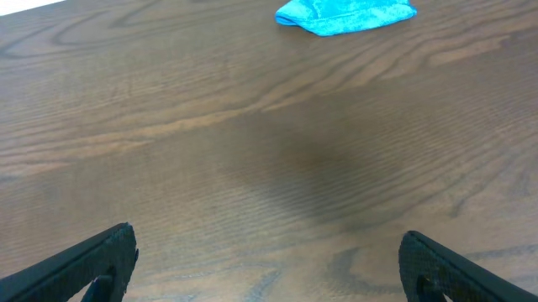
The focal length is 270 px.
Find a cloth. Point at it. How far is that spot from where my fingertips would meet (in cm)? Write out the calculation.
Where the fingertips would meet: pixel (265, 249), depth ~ 9.5 cm
Cloth: pixel (328, 17), depth ~ 38.4 cm
Forward = object depth - fingertip depth = 38.4 - 9.5 = 28.9 cm
Right of the fingertips ~ 8.7 cm
Down from the fingertips ~ -22.3 cm
Straight-line distance = sqrt(forward**2 + right**2 + down**2) = sqrt(28.9**2 + 8.7**2 + (-22.3)**2) = 37.5 cm
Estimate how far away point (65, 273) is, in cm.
6.4
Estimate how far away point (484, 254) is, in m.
0.249
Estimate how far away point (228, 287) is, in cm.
25.7
